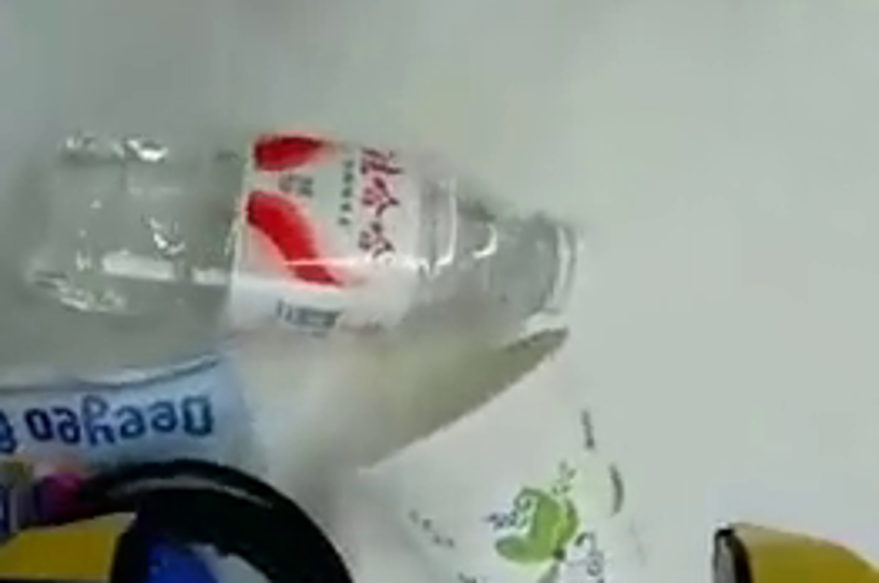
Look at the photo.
To grasp the bottle at pixel column 310, row 236, what opening width is needed (m)? No need to be exact. Digits only.
0.05
please estimate depth for the bottle at pixel column 310, row 236
Measure in m. No need to be exact. Digits only.
0.18
Please report the distance between the lens and the paper cup at pixel column 511, row 497. Measure in m. No need to be exact. Digits only.
0.16
If you stretched a string from the paper cup at pixel column 511, row 497 straight to the bottle at pixel column 310, row 236, how long would it be (m)? No need to be exact. Digits only.
0.08
